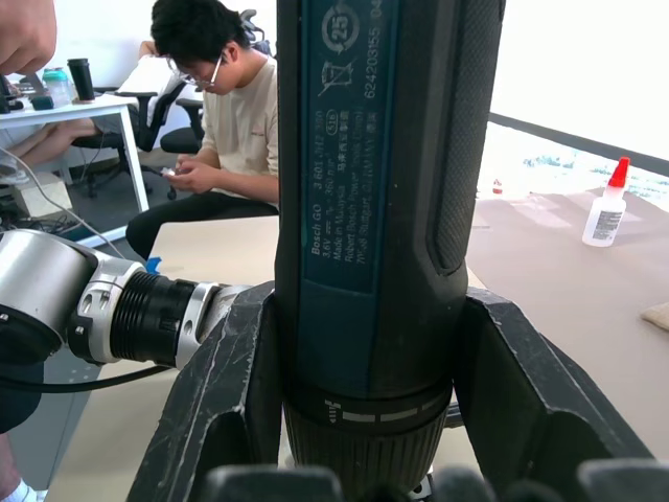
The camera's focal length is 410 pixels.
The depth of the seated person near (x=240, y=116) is 46.8 inches.
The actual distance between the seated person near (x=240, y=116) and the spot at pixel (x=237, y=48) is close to 7.0 inches.
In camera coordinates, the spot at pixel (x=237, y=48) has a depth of 44.7 inches.
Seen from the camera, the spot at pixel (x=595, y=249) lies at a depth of 22.2 inches.
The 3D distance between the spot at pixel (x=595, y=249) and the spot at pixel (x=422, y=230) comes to 23.8 inches.
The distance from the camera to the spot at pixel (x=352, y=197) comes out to 2.5 inches.
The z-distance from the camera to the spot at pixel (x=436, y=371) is 3.1 inches.
